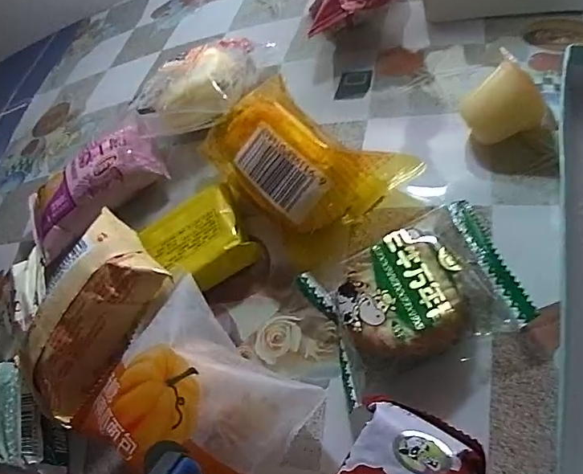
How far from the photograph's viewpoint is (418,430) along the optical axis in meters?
0.154

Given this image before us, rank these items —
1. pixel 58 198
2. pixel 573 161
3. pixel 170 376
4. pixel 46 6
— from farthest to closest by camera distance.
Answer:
pixel 46 6 → pixel 58 198 → pixel 573 161 → pixel 170 376

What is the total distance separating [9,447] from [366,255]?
8.53 inches

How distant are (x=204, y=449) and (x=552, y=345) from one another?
5.49 inches

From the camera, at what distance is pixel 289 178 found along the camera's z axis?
21.9 centimetres

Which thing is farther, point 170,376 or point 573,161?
point 573,161

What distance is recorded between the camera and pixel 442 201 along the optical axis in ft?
0.738

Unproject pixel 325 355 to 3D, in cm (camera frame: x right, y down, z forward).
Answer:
(1.4, 5.0, 20.6)

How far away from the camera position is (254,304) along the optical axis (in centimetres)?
23.5

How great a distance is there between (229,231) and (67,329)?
90 millimetres

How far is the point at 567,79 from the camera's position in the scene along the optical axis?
0.673 feet

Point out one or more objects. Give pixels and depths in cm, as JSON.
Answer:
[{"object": "cow sticker", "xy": [427, 453], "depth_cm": 14.7}, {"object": "little yellow jelly cup", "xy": [507, 104], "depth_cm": 20.7}]

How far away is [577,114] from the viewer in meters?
0.217

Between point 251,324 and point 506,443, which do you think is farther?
point 251,324

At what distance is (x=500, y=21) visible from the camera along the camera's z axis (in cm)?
28.2

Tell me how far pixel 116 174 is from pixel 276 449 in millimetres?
192

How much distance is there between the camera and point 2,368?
0.820 feet

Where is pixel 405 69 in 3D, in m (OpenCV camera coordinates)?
(0.065, -0.103, 0.283)
